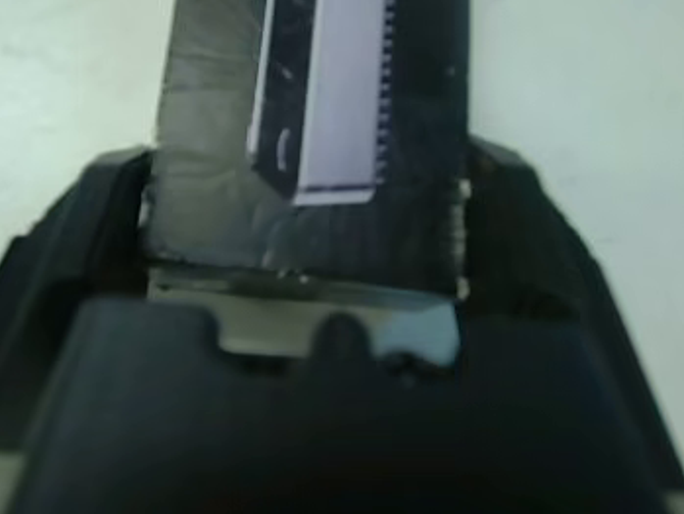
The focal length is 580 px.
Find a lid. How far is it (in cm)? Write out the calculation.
Position in the image: (332, 28)
Edges: (176, 6), (469, 38)
Size in the image = √((469 - 176)² + (38 - 6)²) = 295 px
Real size ≈ 5.3 cm
Depth = focal length · real size / size in the image = 580 · 5.3 / 295 = 10.4 cm
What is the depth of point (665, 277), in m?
0.14
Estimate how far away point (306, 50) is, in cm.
10.1
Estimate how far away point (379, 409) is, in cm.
5.0
